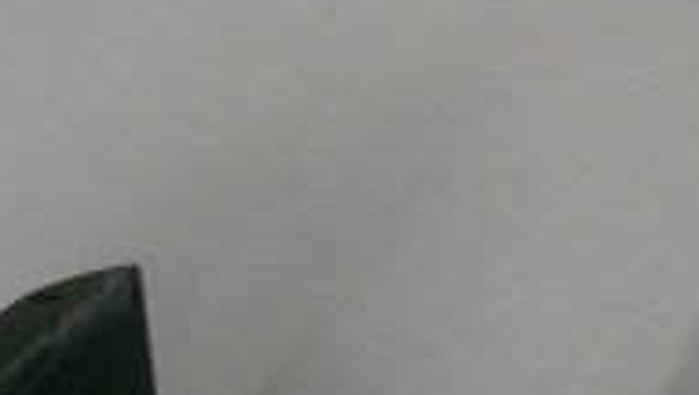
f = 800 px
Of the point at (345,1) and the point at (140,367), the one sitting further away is the point at (345,1).
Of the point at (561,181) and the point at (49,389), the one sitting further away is the point at (561,181).
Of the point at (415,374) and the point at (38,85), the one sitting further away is the point at (38,85).
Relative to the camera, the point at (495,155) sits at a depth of 14.5 cm.
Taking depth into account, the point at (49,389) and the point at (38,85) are 9.4 cm apart.
